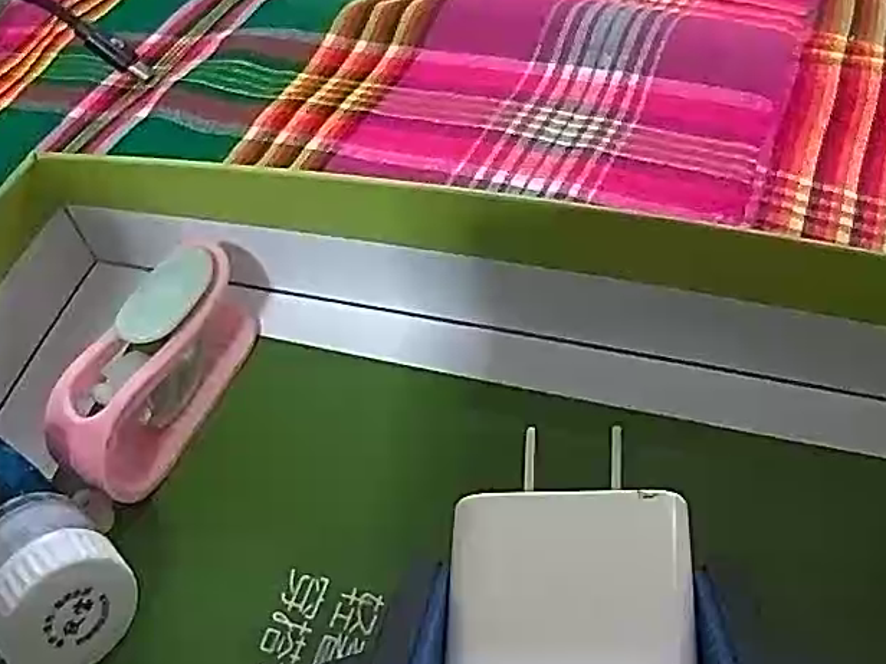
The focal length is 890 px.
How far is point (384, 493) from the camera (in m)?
0.146
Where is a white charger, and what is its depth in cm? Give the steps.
Pixel: (571, 591)
Opposite edges: (449, 614), (692, 614)
Size in the image = 692 - 449 = 243 px
Real size ≈ 3.1 cm
Depth = focal length × real size / size in the image = 890 × 3.1 / 243 = 11.4 cm
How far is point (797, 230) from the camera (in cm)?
17.7
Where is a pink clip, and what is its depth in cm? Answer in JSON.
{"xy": [124, 441], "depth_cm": 13.9}
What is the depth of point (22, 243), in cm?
16.3
